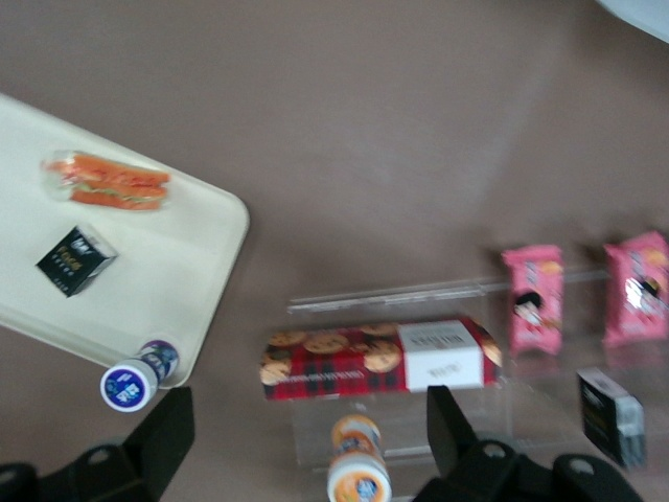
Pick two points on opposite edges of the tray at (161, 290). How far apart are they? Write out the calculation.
True size ≈ 27.2 cm
Edges: (51, 344), (129, 149)
Apparent size = √((129 − 51)² + (344 − 149)²) = 210 px
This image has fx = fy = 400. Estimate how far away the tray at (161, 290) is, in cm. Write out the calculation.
Distance = focal length × true size ÷ apparent size = 400 × 27.2 ÷ 210 = 51.8 cm
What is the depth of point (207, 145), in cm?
47.9
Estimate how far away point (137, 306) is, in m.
0.505
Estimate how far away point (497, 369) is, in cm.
39.5
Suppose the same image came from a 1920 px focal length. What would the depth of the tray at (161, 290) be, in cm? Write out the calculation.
Distance = focal length × true size ÷ apparent size = 1920 × 27.2 ÷ 210 = 248.7 cm
